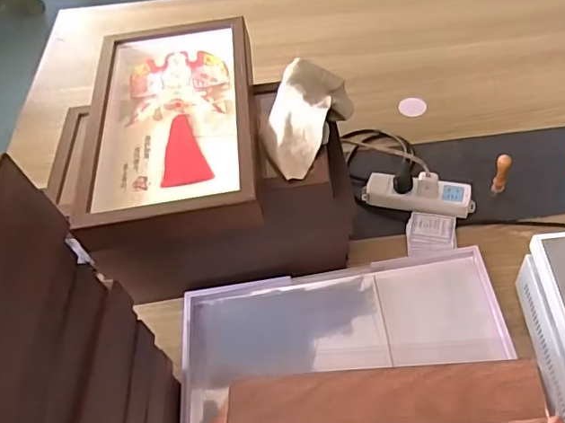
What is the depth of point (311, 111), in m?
0.611
